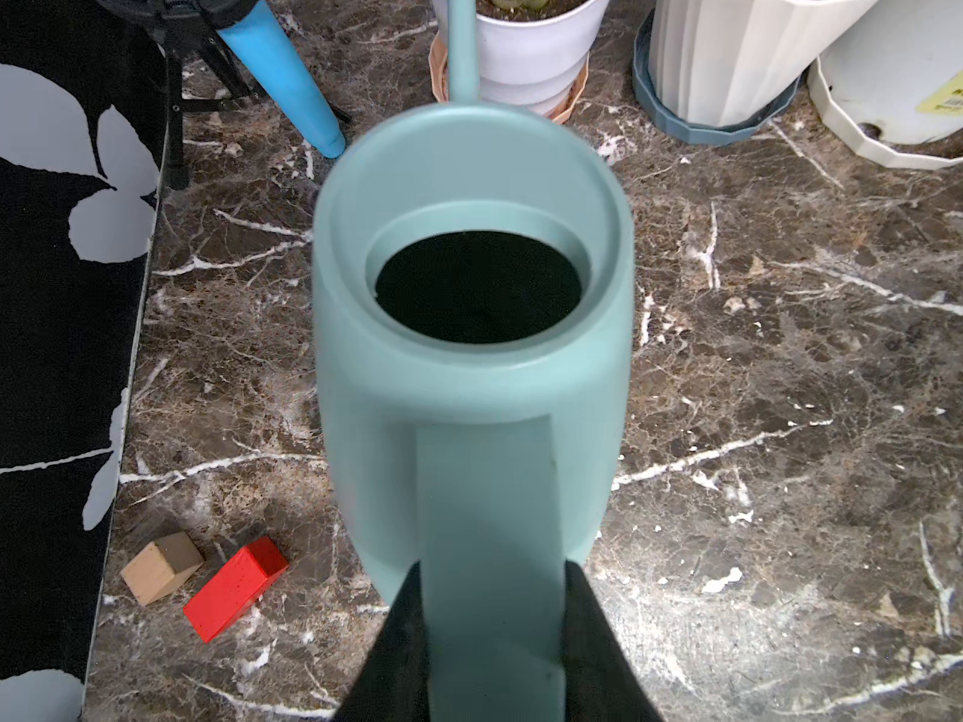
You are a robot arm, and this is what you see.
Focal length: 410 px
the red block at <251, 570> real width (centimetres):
3
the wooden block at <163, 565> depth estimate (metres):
0.28
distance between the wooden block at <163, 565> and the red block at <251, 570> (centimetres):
6
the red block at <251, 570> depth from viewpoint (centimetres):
28
